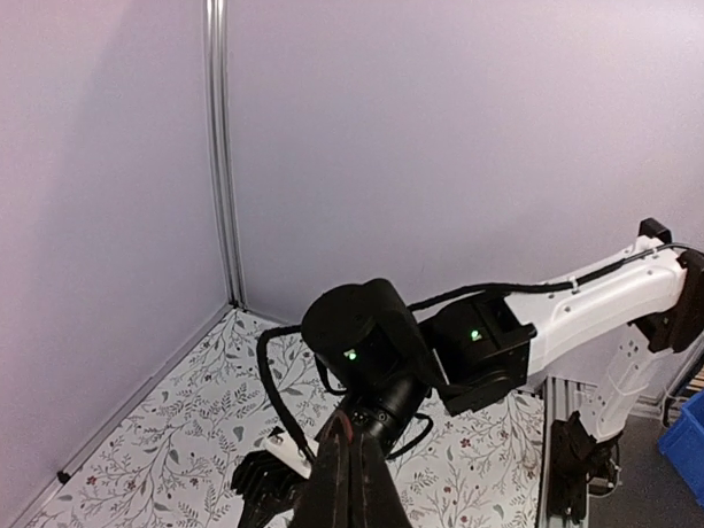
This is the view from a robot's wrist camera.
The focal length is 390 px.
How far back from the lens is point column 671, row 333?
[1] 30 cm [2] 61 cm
[1] 30 cm
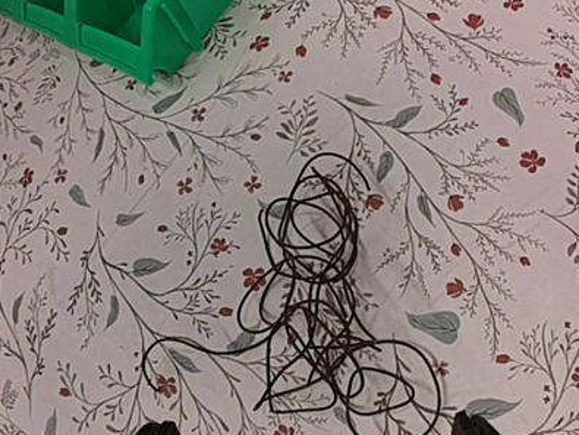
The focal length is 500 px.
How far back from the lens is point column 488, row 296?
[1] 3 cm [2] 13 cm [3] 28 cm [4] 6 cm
[3] 28 cm
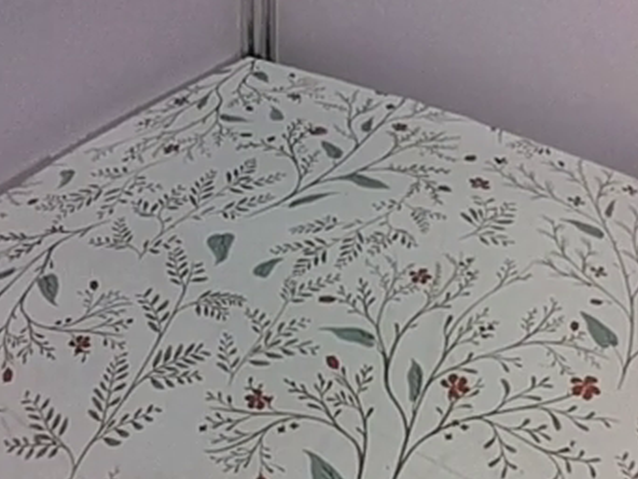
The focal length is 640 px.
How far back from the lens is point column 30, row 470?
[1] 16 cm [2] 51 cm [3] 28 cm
[3] 28 cm
